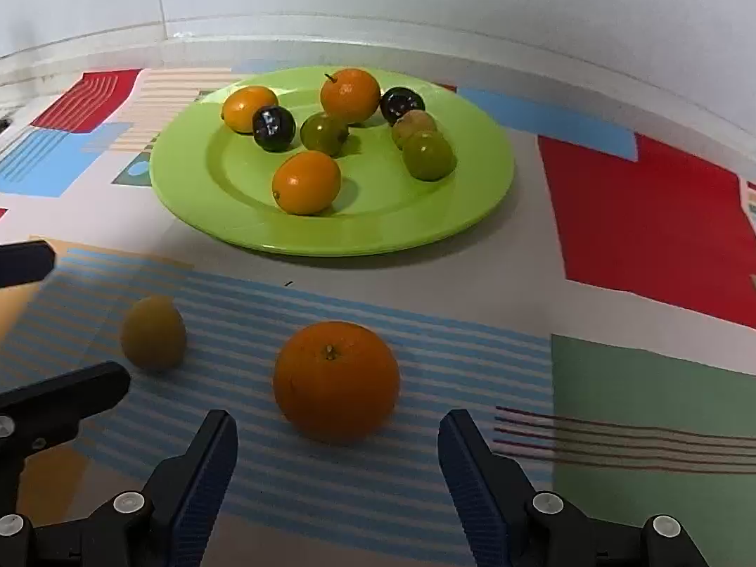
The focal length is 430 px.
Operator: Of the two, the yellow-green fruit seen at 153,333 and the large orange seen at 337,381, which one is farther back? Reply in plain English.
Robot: Comparing the yellow-green fruit seen at 153,333 with the large orange seen at 337,381, the object at greater depth is the yellow-green fruit.
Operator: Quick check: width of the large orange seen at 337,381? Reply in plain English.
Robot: To fit around the large orange seen at 337,381, the fingers should spread 4.0cm.
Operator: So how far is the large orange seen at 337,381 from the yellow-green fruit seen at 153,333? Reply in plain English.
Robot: The yellow-green fruit seen at 153,333 lies at a distance from the large orange seen at 337,381 of about 7.3cm.
